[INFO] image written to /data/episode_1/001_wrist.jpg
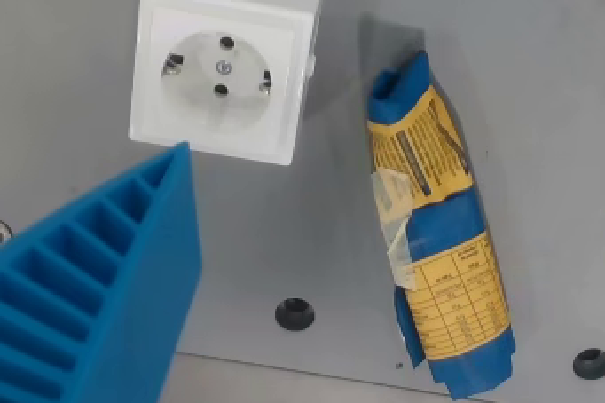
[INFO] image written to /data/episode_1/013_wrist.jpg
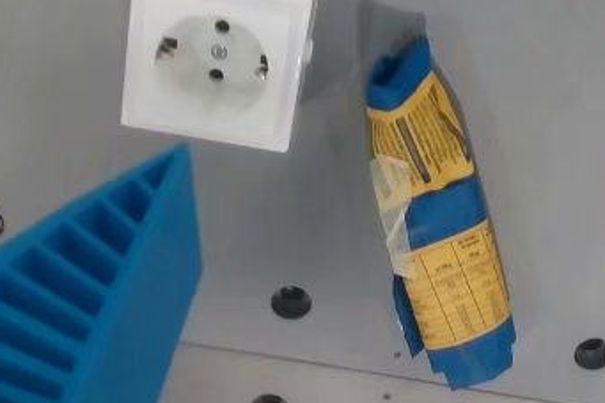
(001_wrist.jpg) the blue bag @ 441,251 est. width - 4.2 cm.
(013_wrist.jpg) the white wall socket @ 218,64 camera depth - 39.3 cm.
